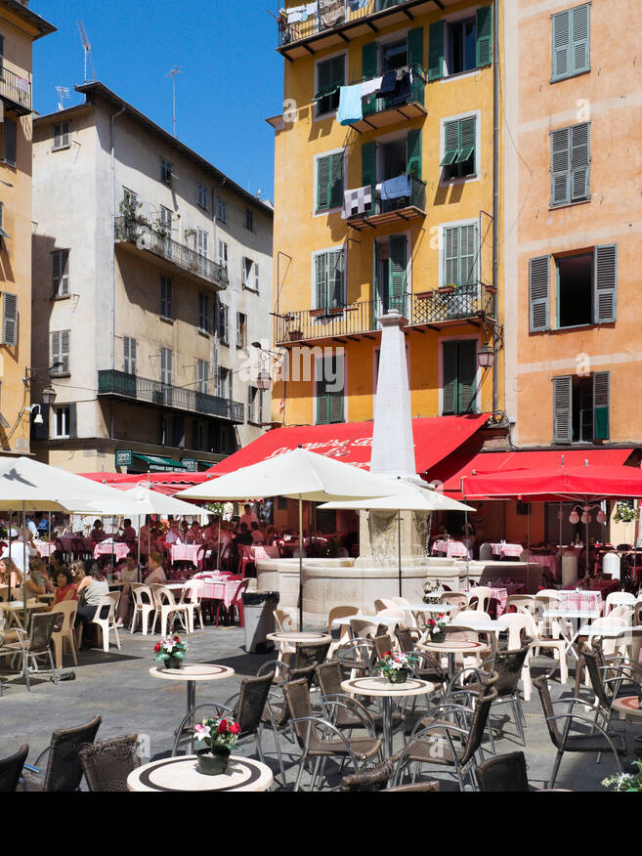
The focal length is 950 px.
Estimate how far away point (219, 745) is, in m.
4.59
